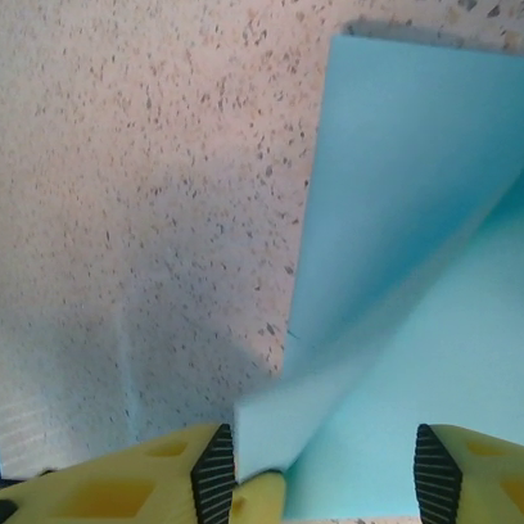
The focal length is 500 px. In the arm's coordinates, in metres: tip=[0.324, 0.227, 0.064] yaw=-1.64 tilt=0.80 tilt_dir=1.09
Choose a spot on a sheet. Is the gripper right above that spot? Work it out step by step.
Sheet: at (482, 297)
Spot straight below the gripper: (468, 365)
Error right in the image ≈ 0.004 m
Error up in the image ≈ 0.019 m
Image right, in the arm's axes = (cos(yaw), sin(yaw)) = (cos(-1.64), sin(-1.64)) = (-0.069, -0.998)
Image up, in the arm's axes = (-sin(yaw), cos(yaw)) = (0.998, -0.069)
Move = error right × image right + error up × image up = 0.004 × (-0.069, -0.998) + 0.019 × (0.998, -0.069) = (0.019, -0.005) m
Goal = tip + move = (0.324, 0.227) + (0.019, -0.005) = (0.343, 0.222) m
Length of the move = √(0.019² + (-0.005)²) = 0.01965 m
Lined up (within 0.02 m)? 0.01965 < 0.02, so yes
